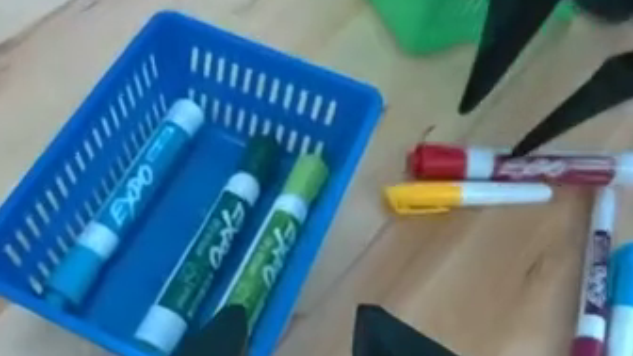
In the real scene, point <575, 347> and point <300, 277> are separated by 13.9 cm, point to point.
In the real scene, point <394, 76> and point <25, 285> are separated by 23.1 cm, point to point.
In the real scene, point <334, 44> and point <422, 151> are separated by 9.4 cm, point to point.
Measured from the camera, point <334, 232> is 30.0 cm away.
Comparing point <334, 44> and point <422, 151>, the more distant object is point <334, 44>.
